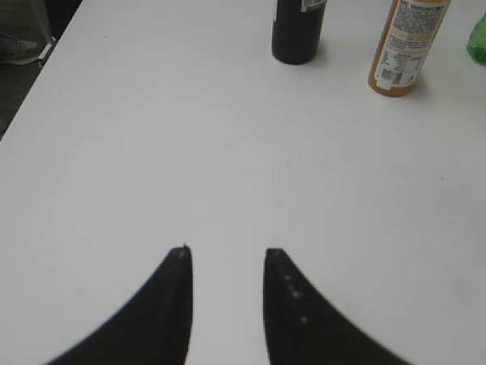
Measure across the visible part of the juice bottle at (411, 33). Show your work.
Actual size: about 5.0 cm
Endpoints: (386, 23), (432, 42)
Size in the image = sqrt((432 - 386)^2 + (42 - 23)^2) = 50 px
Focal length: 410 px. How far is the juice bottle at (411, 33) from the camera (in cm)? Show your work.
Depth = focal length * actual size / size in the image = 410 * 5.0 / 50 = 41.0 cm
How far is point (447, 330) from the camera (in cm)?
31.1
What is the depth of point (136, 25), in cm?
59.0
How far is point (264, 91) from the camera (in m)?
0.49
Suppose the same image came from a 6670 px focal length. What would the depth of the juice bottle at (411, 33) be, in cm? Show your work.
Depth = focal length * actual size / size in the image = 6670 * 5.0 / 50 = 667.0 cm
